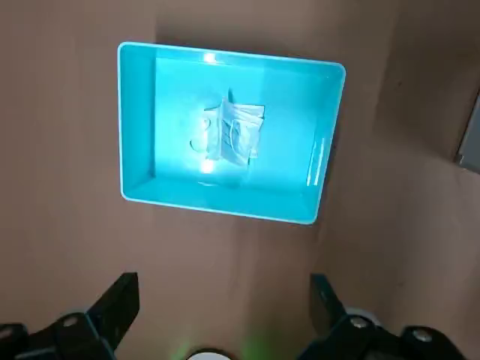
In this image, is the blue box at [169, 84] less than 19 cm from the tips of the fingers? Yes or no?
No
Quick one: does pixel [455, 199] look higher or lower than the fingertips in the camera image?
Higher
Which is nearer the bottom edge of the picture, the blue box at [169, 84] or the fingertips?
The fingertips
